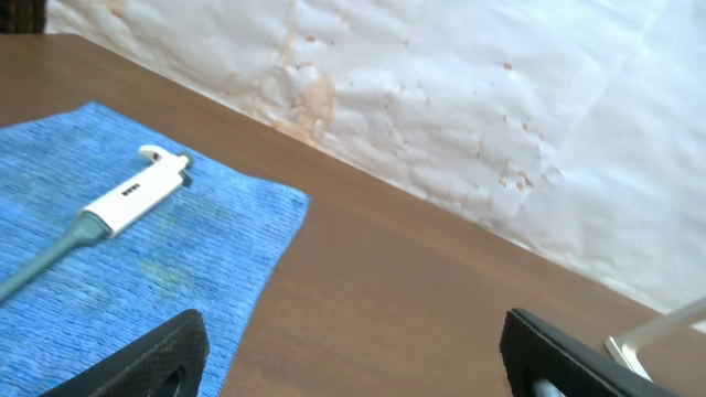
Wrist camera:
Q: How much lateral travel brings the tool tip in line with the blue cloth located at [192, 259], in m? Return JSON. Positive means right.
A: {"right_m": -0.143}
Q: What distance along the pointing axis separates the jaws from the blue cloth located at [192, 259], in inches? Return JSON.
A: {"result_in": 6.8}
